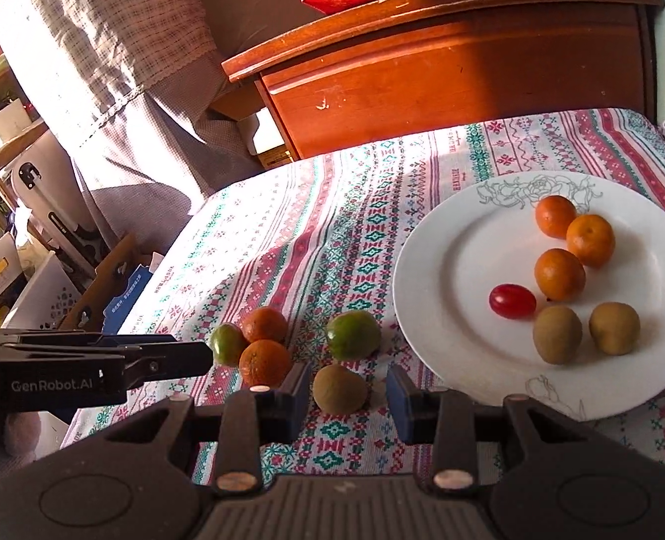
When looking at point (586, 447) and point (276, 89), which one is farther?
point (276, 89)

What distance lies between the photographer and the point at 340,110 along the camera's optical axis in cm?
39.4

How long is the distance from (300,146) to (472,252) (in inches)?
11.17

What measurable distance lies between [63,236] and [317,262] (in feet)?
2.364

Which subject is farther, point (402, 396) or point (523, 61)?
point (523, 61)

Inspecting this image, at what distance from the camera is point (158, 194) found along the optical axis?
60.3cm

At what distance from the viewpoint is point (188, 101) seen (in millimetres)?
543

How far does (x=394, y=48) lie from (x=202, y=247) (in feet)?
0.987

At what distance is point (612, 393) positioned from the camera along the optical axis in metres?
0.125

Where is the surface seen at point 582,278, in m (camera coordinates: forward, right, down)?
(0.164, 0.132, 0.003)

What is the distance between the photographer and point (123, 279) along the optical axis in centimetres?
61.9

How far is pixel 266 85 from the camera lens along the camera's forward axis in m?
0.398

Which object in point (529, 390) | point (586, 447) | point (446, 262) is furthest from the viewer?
point (446, 262)

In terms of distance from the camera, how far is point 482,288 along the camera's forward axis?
0.211 meters

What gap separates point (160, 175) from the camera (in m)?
0.582

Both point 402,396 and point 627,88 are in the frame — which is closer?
point 402,396

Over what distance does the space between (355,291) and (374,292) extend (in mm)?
16

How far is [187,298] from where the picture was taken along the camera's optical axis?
339 millimetres

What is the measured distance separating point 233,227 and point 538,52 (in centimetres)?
38.0

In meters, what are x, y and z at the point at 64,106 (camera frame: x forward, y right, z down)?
(0.476, -0.471, -0.292)

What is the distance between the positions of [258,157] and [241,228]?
0.276 meters

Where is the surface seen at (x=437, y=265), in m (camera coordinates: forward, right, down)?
(0.233, 0.068, -0.003)

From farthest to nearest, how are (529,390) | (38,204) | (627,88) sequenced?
(38,204)
(627,88)
(529,390)
